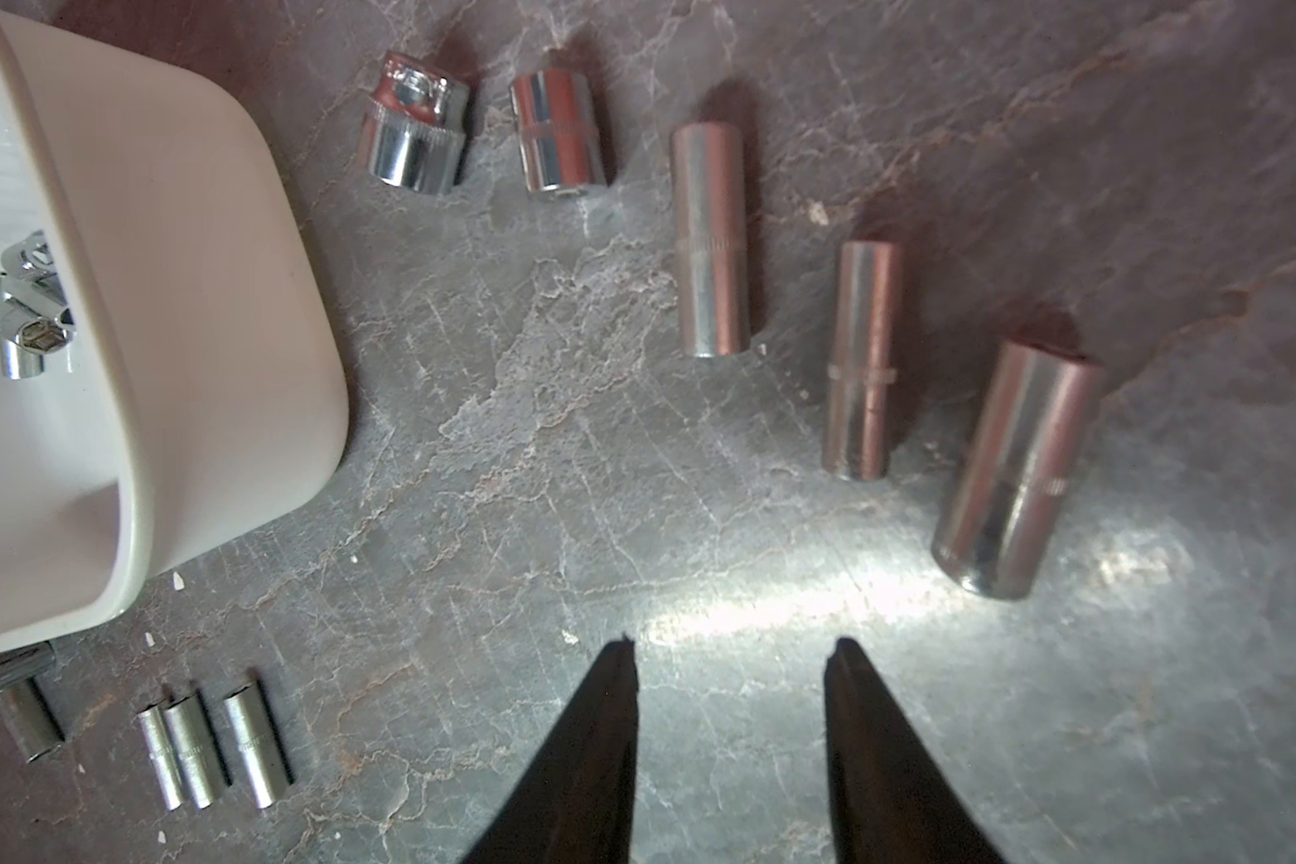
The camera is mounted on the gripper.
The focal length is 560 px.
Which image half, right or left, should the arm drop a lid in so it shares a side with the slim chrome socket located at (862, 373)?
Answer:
right
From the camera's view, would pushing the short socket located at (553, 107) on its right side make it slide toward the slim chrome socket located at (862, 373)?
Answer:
no
